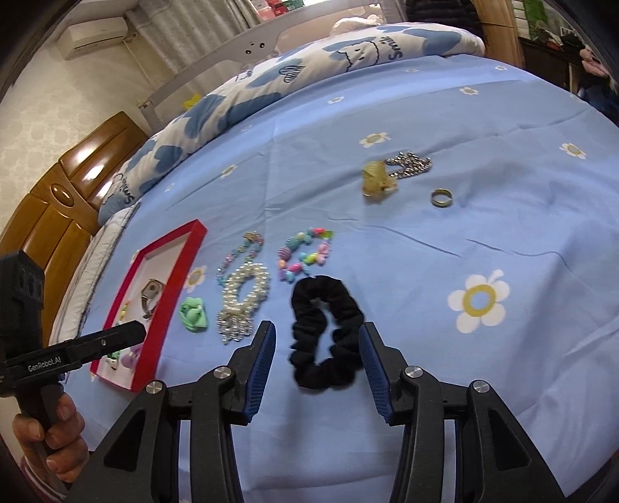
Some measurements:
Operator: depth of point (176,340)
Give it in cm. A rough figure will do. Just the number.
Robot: 24
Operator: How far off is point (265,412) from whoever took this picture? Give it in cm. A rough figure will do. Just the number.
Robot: 15
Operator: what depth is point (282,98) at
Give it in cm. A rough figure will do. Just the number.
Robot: 69
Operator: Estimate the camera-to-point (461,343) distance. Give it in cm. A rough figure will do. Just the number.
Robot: 12
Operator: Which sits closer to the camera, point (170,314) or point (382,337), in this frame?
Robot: point (382,337)
